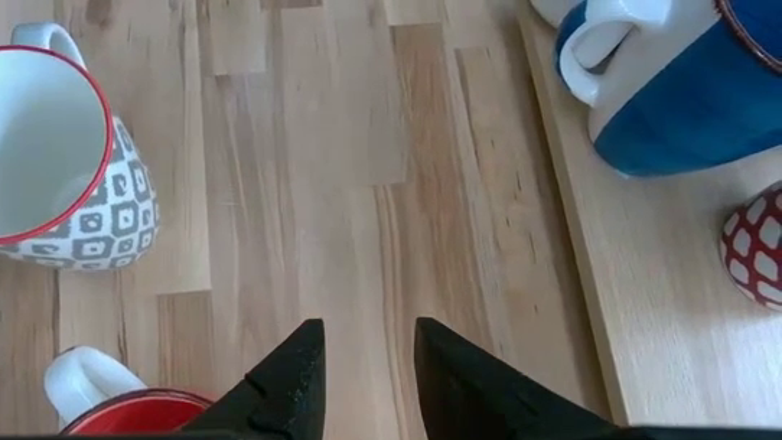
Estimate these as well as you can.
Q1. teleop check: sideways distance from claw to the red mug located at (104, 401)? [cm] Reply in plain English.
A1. For the red mug located at (104, 401): 8.9 centimetres to the left.

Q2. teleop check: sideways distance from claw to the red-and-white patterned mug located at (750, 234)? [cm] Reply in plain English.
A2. For the red-and-white patterned mug located at (750, 234): 19.9 centimetres to the right.

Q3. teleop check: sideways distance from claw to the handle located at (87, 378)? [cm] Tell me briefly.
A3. For the handle located at (87, 378): 10.5 centimetres to the left.

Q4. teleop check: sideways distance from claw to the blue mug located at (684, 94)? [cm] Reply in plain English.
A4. For the blue mug located at (684, 94): 13.5 centimetres to the right.

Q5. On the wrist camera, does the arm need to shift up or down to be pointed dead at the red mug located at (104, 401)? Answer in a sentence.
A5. Go down.

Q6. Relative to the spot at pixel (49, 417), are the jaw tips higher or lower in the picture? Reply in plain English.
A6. The jaw tips are higher in the picture.

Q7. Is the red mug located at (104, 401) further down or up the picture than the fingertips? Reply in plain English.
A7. In the picture, the red mug located at (104, 401) appears further down.

